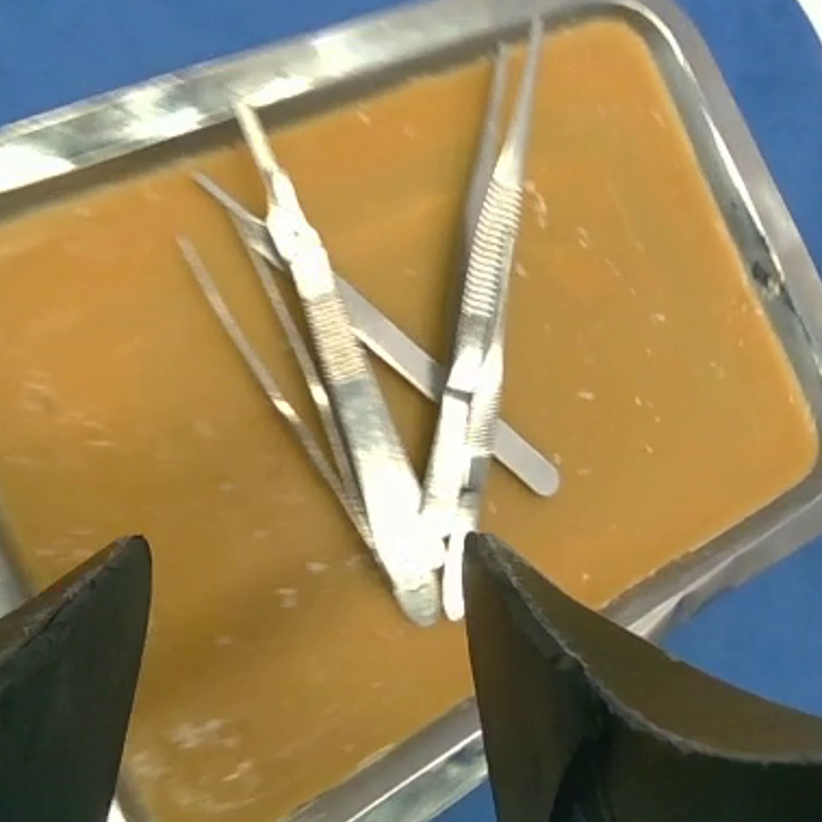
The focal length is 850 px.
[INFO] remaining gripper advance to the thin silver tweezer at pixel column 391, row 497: 5 cm
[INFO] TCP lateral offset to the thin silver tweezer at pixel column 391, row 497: right: 2 cm
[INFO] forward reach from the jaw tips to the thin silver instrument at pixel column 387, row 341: 8 cm
